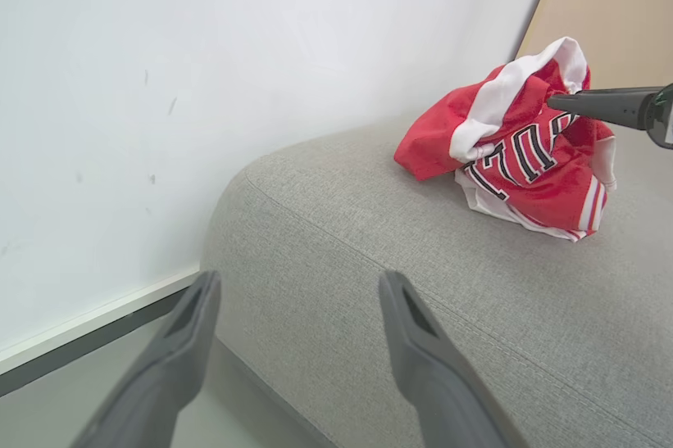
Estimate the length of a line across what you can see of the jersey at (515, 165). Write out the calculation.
Actual span ≈ 15.7 cm
Edges: (478, 83), (547, 234)
Span in pixels = √((547 − 478)² + (234 − 83)²) = 166 px
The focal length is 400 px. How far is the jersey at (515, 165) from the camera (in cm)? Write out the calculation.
Distance from the camera = focal length × actual span / span in pixels = 400 × 15.7 / 166 = 37.8 cm
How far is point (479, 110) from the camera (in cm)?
37.1
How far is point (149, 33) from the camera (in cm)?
41.1
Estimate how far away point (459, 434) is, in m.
0.08
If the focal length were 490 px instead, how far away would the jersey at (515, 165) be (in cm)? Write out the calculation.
Distance from the camera = focal length × actual span / span in pixels = 490 × 15.7 / 166 = 46.3 cm
